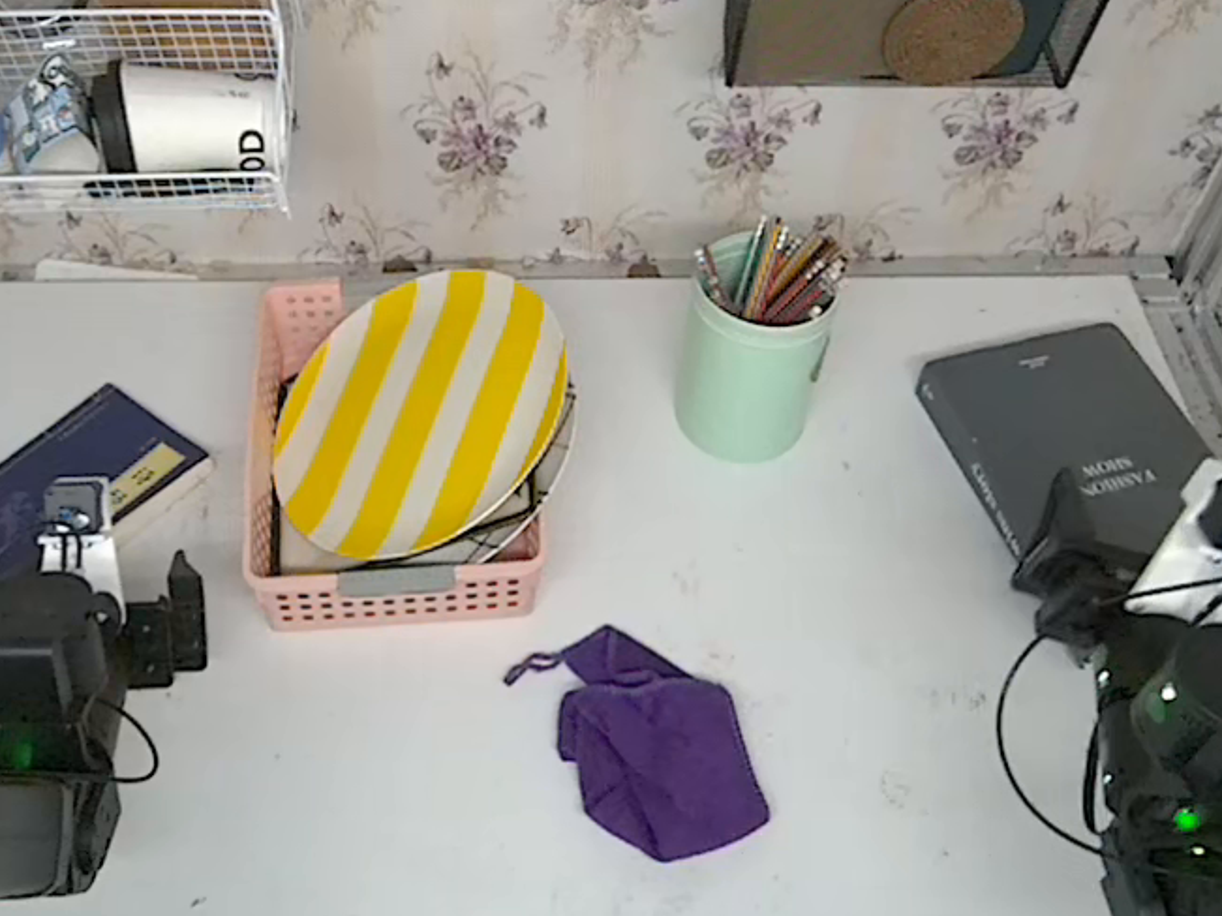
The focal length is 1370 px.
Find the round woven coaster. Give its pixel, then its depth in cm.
(939, 32), 99.1 cm
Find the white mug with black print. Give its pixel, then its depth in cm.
(143, 115), 93.9 cm
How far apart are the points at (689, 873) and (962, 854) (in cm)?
17.8
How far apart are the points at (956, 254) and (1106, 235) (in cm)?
13.7
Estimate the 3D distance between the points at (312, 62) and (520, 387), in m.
0.335
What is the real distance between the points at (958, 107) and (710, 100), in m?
0.209
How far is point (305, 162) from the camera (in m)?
1.196
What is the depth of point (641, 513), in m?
1.072
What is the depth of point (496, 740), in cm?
95.4
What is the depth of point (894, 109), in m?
1.166
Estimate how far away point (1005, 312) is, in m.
1.205
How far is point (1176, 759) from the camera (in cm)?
66.2
